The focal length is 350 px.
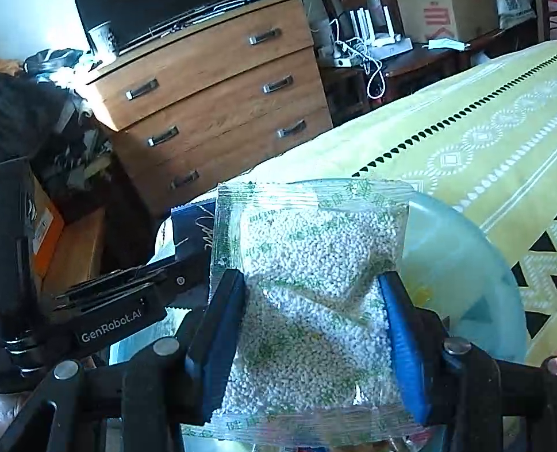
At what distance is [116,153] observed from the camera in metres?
1.069

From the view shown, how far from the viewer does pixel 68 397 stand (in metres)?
0.061

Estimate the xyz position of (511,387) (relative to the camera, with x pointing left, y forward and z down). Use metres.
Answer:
(-0.051, 0.061, 0.039)

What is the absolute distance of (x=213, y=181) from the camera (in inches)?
49.35

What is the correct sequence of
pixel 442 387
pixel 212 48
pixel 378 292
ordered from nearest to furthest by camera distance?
pixel 442 387, pixel 378 292, pixel 212 48

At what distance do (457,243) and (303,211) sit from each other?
234 mm

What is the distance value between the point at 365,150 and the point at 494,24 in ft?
4.628

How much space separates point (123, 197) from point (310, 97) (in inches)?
30.43

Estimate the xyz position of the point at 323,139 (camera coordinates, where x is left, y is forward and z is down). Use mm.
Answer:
(-90, 698, -175)

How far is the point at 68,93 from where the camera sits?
1023mm

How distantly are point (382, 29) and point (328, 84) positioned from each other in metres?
0.415

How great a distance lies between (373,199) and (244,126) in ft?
3.724

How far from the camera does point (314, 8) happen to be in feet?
4.501

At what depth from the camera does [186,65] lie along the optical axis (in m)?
1.005

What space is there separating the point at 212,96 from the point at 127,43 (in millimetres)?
382

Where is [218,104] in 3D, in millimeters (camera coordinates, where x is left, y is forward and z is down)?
(207, 1118, -399)

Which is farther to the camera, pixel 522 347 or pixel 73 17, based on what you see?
pixel 73 17

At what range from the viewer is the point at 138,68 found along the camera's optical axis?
0.953m

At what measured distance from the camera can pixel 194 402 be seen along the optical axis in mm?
68

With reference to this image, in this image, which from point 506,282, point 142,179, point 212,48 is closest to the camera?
point 506,282

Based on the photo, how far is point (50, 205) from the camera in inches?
37.24

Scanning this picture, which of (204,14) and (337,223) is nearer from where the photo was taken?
(337,223)

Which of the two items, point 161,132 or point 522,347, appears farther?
point 161,132
